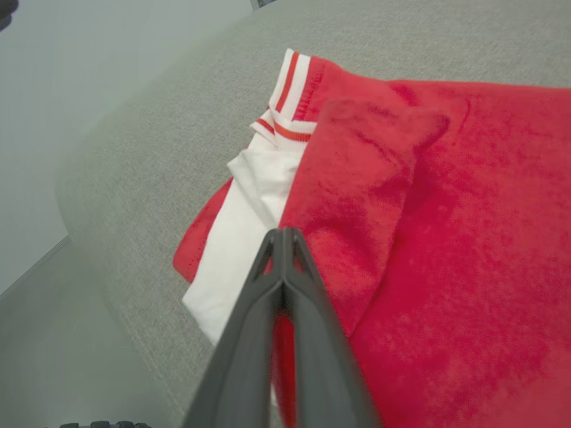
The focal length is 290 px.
Which is further off, the point at (146,180) or the point at (250,66)?
a: the point at (146,180) b: the point at (250,66)
b
is the point at (139,16) closer than 100cm to the camera
a: Yes b: No
a
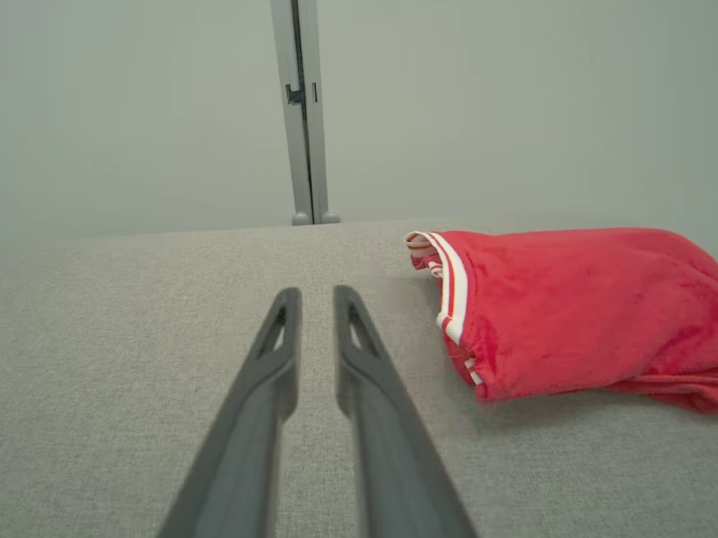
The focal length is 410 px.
Which is further off, the point at (558,223) or the garment at (597,308)?
a: the point at (558,223) b: the garment at (597,308)
a
is the point at (483,143) closer than 150cm to the camera
a: Yes b: No
a
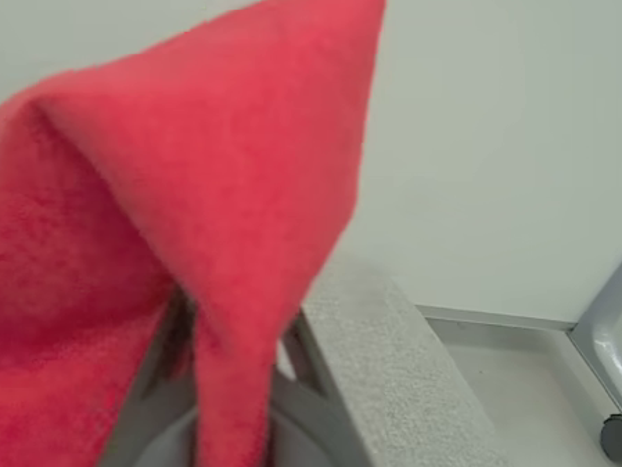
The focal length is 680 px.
Which is further off, the point at (534,89) or the point at (517,221)?
a: the point at (534,89) b: the point at (517,221)
b
is the point at (582,61) closer than 50cm to the camera
a: Yes b: No
b
